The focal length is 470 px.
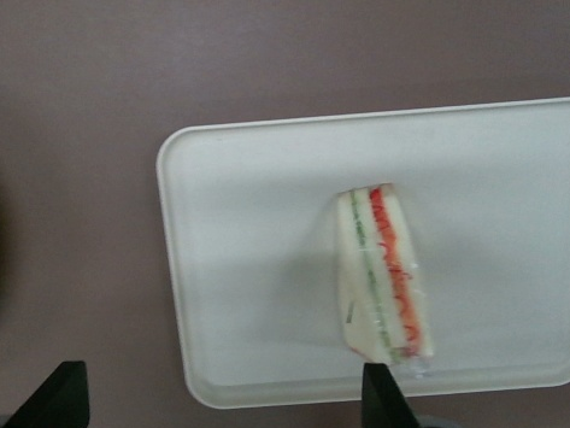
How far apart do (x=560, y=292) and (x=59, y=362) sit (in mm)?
474

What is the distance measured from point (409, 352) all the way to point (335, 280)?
0.112 metres

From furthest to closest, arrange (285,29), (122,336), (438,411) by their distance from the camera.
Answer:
1. (438,411)
2. (122,336)
3. (285,29)

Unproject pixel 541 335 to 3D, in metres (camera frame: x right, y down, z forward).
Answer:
(0.240, 0.114, 0.445)

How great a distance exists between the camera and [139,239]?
41.1cm

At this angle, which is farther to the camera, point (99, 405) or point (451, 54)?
point (99, 405)

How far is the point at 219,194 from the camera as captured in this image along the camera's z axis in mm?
403

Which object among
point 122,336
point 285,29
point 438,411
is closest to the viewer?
point 285,29

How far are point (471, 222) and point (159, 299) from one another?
0.288m

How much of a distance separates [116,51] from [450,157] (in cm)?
29.0

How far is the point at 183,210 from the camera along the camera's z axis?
40.4 centimetres

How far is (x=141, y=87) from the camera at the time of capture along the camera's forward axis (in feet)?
1.247

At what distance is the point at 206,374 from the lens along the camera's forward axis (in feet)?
1.455

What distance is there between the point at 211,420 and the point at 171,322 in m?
0.111

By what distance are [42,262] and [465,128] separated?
0.388 metres

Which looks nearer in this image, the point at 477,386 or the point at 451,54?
the point at 451,54

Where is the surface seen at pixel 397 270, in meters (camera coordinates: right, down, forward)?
(0.085, 0.043, 0.358)

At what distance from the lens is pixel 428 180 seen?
0.406 metres

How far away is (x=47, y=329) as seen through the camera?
428mm

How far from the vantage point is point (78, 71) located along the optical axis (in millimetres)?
375

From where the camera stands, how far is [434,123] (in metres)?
0.395

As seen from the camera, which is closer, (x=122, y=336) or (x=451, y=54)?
(x=451, y=54)

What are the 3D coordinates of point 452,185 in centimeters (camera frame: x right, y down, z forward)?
(14.3, -2.5, 40.8)
